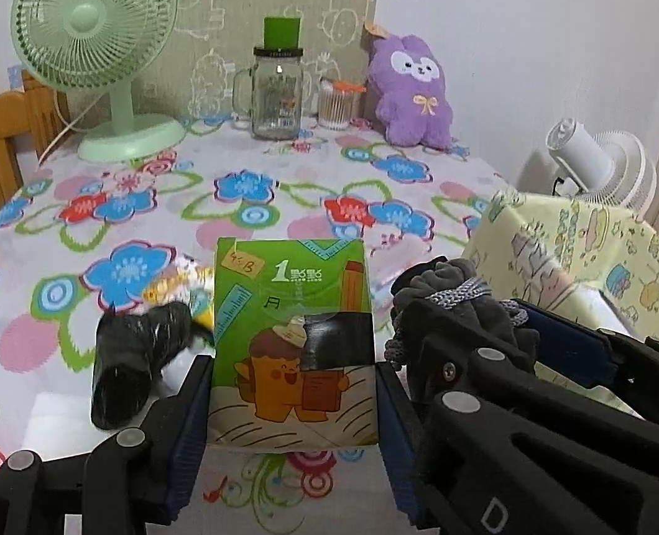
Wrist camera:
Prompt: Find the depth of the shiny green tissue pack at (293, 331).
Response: The depth is 11.2 cm.

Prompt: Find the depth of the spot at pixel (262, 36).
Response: The depth is 56.2 cm.

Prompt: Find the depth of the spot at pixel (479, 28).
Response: The depth is 61.7 cm.

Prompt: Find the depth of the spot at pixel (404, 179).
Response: The depth is 48.1 cm.

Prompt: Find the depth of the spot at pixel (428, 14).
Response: The depth is 58.8 cm.

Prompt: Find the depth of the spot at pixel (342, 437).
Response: The depth is 10.3 cm.

